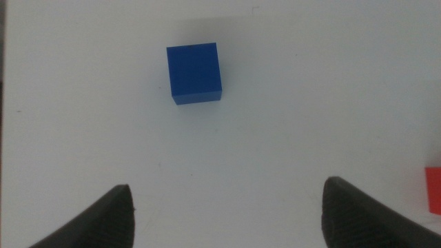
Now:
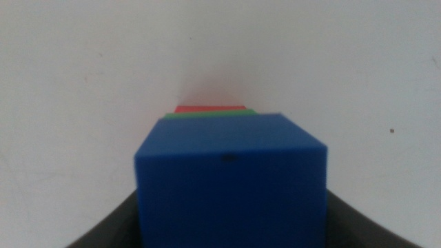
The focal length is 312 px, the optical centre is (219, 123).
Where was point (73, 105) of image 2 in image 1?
[364, 161]
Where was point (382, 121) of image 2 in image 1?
out of view
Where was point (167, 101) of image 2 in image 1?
[419, 157]
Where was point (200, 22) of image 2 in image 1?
[432, 110]
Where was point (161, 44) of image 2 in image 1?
[412, 123]
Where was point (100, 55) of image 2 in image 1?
[378, 131]
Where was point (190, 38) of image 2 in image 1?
[427, 119]
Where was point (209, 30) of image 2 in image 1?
[437, 114]
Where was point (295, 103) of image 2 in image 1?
out of view
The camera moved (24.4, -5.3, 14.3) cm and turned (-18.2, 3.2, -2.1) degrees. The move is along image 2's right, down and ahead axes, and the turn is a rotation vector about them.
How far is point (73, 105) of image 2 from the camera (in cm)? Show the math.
In image 1: (364, 161)
Lens distortion: small
Corrected for the turn = (364, 161) rotated by (18.2, -3.2, 2.1) degrees = (345, 66)
Parallax in x = 345 - 73 = 272 px
Pixels from centre = 345 - 219 = 126 px
Depth = (focal length * move right - pixels from centre * move ahead) / parallax = (312 * 24.4 - 126 * 14.3) / 272 = (7612.8 - 1801.8) / 272 = 5811 / 272 = 21.4 cm
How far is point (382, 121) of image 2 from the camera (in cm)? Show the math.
In image 1: out of view, so can't triangulate
Depth: about 23.5 cm
